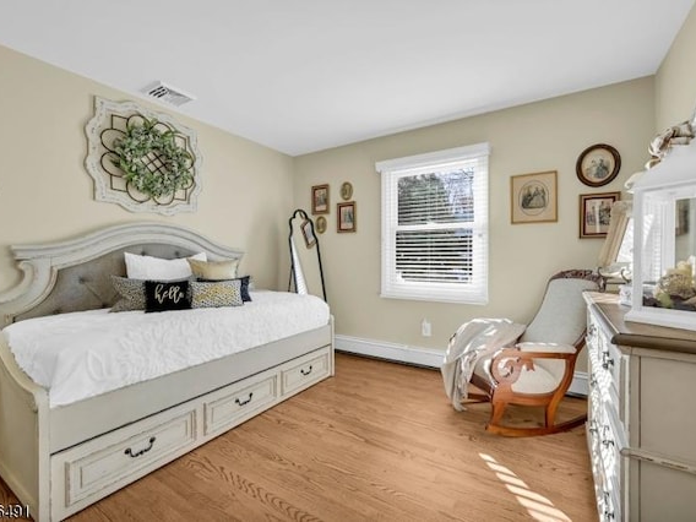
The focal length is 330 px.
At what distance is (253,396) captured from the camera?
246cm

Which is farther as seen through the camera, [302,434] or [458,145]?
[458,145]

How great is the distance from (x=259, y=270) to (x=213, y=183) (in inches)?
43.1

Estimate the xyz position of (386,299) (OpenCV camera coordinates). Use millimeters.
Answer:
(437, 430, 3714)

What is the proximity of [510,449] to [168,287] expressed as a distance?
246 cm

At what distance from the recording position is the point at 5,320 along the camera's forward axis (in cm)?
212

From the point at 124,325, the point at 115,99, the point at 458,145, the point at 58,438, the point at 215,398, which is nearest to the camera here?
the point at 58,438

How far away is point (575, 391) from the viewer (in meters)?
2.71

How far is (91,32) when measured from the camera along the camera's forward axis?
2.04m

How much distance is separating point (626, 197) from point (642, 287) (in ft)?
6.60

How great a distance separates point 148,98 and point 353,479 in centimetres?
325

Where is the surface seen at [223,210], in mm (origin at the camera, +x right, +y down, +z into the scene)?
(-1308, -537, 3577)

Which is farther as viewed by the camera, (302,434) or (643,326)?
(302,434)

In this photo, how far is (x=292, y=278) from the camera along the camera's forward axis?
4039 millimetres

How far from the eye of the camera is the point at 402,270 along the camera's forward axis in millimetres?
3643

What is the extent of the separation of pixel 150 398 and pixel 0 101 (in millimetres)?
2112

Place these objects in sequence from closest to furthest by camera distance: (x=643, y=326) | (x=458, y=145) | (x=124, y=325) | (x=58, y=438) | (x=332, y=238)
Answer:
(x=643, y=326)
(x=58, y=438)
(x=124, y=325)
(x=458, y=145)
(x=332, y=238)

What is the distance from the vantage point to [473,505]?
1564mm

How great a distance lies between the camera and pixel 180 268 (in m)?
2.86

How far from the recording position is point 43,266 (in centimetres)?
228

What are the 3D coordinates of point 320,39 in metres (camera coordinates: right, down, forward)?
(-0.17, -1.36, 2.07)

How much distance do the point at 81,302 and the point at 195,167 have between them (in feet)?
4.98

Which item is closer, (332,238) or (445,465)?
(445,465)
